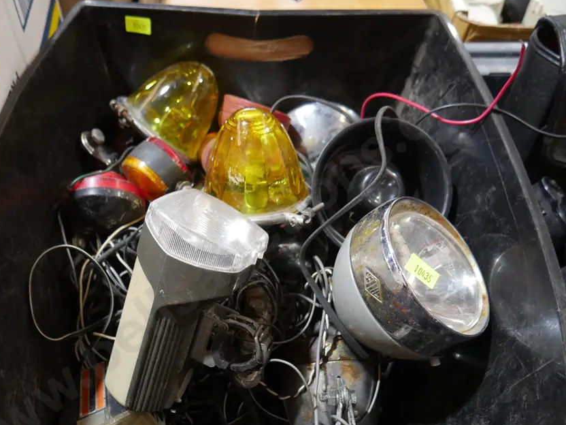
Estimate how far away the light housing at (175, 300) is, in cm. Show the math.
Edges: (229, 205), (114, 399)
Real size ~ 15.3 cm
Size in pixels = sqrt((229 - 114)**2 + (399 - 205)**2) = 226 px
Focal length ~ 560 px
Distance = focal length * real size / size in pixels = 560 * 15.3 / 226 = 37.9 cm
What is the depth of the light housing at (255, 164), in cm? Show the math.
Edges: (255, 107), (255, 220)
Real size ~ 9.2 cm
Size in pixels = 220 - 107 = 113 px
Distance = focal length * real size / size in pixels = 560 * 9.2 / 113 = 45.6 cm
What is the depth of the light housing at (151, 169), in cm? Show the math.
Edges: (134, 147), (175, 189)
Real size ~ 5.4 cm
Size in pixels = sqrt((175 - 134)**2 + (189 - 147)**2) = 59 px
Distance = focal length * real size / size in pixels = 560 * 5.4 / 59 = 51.3 cm
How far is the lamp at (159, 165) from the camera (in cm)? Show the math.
Edges: (134, 147), (175, 189)
Real size ~ 5.4 cm
Size in pixels = sqrt((175 - 134)**2 + (189 - 147)**2) = 59 px
Distance = focal length * real size / size in pixels = 560 * 5.4 / 59 = 51.3 cm
